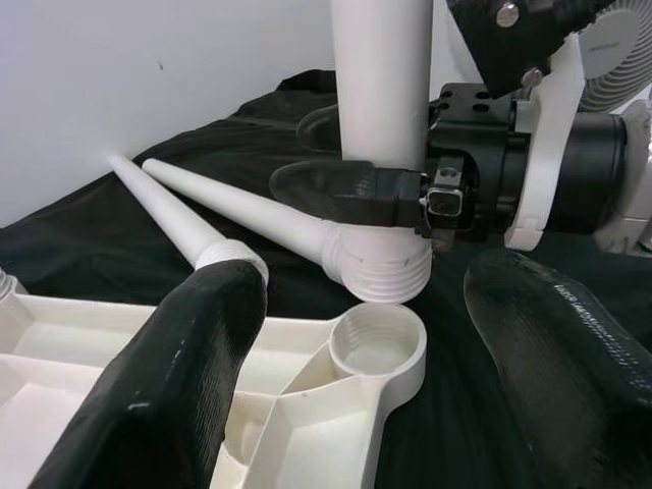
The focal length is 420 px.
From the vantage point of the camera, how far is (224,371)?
0.250ft

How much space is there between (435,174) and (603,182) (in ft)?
0.184

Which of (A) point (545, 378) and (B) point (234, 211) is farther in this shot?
(B) point (234, 211)

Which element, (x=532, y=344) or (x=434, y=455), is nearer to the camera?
(x=532, y=344)

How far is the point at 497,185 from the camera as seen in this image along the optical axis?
0.486 ft

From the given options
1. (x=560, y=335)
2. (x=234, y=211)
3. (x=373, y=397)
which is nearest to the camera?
(x=560, y=335)

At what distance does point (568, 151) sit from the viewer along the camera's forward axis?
0.463 feet

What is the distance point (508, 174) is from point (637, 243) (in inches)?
2.00

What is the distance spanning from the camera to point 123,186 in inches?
22.61

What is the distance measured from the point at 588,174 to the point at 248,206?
0.308 metres

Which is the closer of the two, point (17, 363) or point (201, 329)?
point (201, 329)

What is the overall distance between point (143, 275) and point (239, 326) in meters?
0.361

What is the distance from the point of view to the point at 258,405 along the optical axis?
0.792ft

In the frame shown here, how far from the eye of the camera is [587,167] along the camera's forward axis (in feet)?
0.461

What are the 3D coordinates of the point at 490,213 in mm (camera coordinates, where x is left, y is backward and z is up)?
(-60, -153, 12)

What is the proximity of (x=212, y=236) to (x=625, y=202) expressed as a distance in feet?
1.001

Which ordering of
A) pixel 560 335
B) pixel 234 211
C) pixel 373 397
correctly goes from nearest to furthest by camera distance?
1. pixel 560 335
2. pixel 373 397
3. pixel 234 211

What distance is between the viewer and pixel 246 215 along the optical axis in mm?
400

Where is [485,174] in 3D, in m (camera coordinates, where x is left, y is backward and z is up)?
(-0.056, -0.148, 0.025)

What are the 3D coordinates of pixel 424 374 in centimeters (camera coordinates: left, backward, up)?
(-5.8, -25.3, -7.9)

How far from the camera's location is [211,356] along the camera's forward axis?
6.8cm

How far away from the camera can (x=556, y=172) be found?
0.459 ft

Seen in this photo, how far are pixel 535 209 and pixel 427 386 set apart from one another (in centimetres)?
15.1
